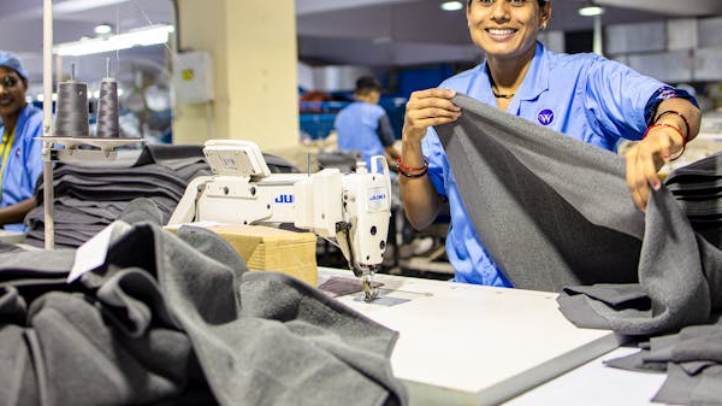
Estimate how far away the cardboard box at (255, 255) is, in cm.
172.3
